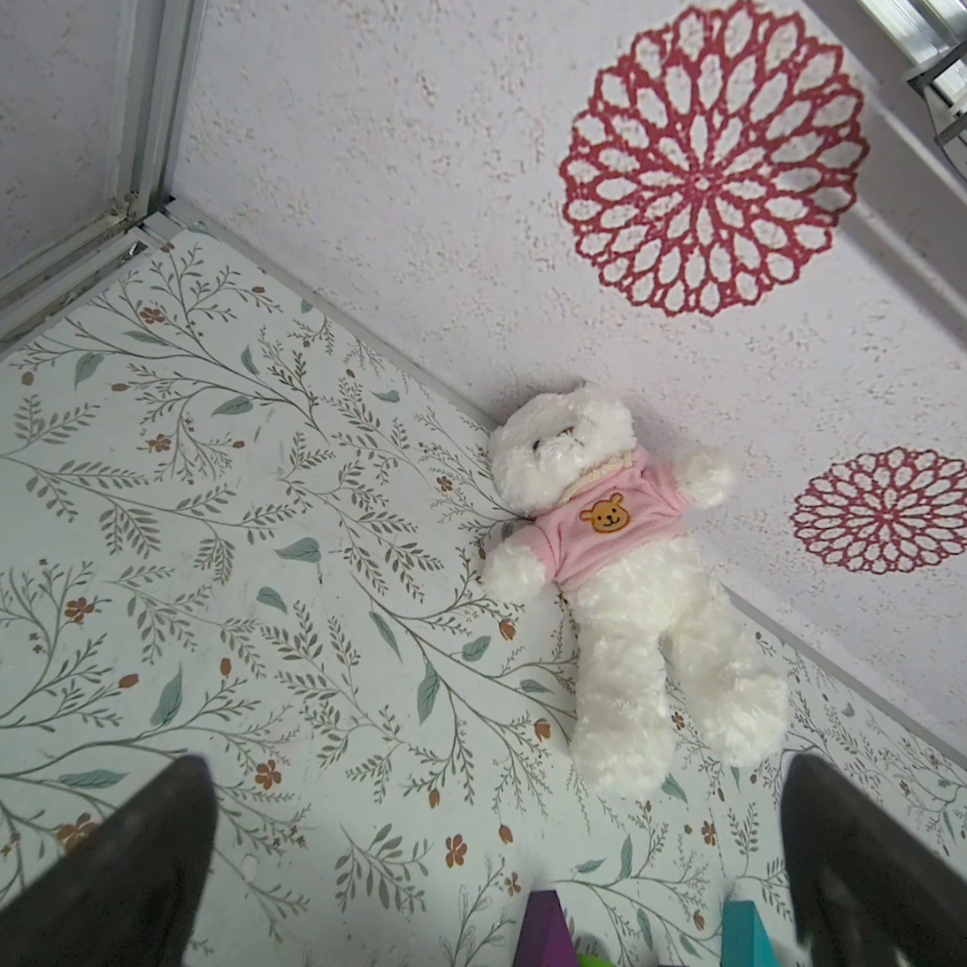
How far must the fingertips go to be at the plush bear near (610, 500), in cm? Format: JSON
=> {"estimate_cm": 40.2}
